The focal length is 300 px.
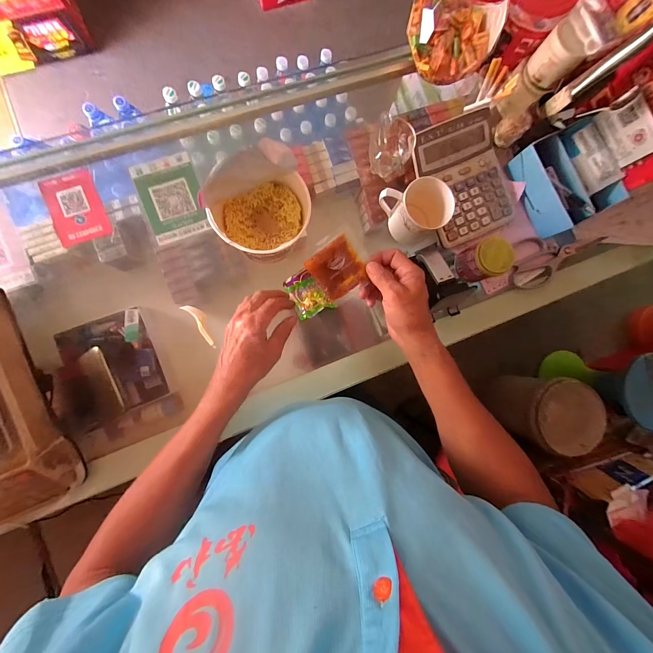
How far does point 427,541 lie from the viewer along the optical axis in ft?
0.645

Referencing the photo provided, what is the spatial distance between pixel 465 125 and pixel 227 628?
67.7cm

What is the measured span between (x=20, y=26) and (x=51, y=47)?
0.100m

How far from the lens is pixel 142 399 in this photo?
65.7cm

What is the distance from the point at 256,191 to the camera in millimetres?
445

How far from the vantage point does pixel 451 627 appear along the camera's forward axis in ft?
0.510

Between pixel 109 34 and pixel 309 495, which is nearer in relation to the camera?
pixel 309 495

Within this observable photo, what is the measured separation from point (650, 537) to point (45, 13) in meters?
2.821

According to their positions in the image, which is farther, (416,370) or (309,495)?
(416,370)

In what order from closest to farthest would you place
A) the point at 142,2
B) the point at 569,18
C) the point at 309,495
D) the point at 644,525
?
the point at 309,495 → the point at 569,18 → the point at 644,525 → the point at 142,2

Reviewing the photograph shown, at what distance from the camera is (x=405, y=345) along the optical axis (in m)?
0.389

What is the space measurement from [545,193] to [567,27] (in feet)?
0.762

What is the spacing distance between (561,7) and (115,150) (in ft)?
2.466

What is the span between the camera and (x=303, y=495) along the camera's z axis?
244 mm

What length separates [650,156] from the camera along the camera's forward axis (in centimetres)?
45.3

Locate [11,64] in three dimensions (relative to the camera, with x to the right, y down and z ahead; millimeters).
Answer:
(-1369, -1138, 1295)

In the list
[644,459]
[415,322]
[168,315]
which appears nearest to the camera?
[415,322]

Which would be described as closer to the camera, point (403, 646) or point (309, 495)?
point (403, 646)

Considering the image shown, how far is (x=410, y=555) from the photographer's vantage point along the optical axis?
0.607 feet

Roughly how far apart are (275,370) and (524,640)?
615 millimetres

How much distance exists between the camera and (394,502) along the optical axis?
229 mm

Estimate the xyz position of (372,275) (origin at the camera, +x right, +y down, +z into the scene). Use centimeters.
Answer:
(6.1, -6.9, 40.1)

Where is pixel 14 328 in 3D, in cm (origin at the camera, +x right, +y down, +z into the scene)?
(-43.4, 0.3, 41.5)
